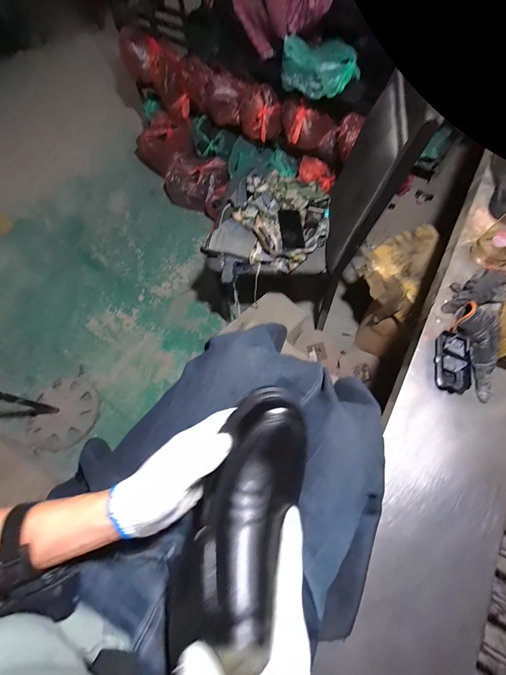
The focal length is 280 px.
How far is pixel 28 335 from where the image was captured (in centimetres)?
134.7

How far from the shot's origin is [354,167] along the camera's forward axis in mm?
816

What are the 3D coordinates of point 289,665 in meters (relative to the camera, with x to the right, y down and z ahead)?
(0.029, 0.261, 0.223)

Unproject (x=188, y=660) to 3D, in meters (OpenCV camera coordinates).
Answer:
(-0.048, 0.242, 0.210)

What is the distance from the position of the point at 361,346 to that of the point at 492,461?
27.54 inches

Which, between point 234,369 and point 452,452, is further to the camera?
point 452,452

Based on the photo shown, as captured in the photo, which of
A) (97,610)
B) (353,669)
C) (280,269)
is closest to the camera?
(97,610)

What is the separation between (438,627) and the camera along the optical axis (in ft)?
1.27

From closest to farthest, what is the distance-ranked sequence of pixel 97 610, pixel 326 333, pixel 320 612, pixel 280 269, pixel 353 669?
pixel 97 610
pixel 320 612
pixel 353 669
pixel 280 269
pixel 326 333

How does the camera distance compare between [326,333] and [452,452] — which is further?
[326,333]

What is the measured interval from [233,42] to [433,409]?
6.106ft

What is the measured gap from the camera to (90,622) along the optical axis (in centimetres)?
29.1

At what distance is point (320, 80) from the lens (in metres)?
1.00

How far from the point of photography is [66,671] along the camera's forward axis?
0.781ft

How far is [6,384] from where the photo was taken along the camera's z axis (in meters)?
1.23

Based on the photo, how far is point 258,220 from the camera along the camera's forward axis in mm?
923

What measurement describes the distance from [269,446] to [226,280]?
71.6cm

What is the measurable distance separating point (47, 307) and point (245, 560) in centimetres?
158.9

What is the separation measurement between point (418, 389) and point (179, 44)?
2.00m

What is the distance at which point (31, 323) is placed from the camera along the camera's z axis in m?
1.37

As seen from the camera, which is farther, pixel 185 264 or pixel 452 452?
pixel 185 264

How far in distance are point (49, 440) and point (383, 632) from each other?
1.25 m

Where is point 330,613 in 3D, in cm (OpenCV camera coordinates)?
(10.5, 37.5, 38.2)
